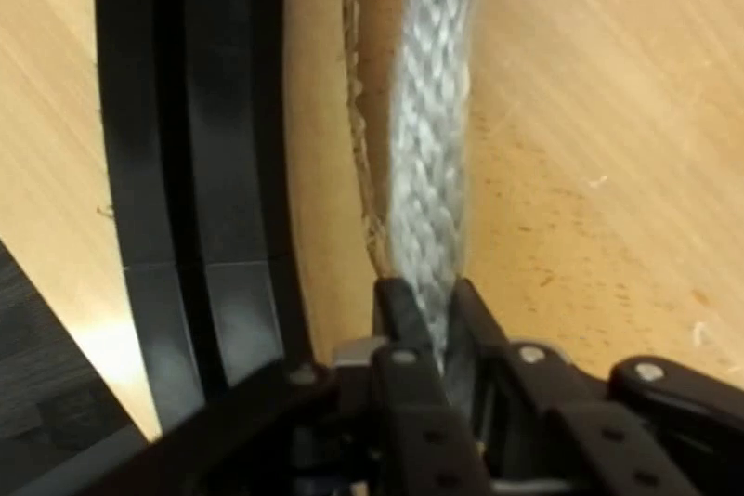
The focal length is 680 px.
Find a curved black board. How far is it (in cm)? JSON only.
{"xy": [189, 19], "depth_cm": 21.6}
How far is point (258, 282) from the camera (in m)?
0.23
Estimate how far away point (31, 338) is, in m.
1.80
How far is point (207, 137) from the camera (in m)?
0.22
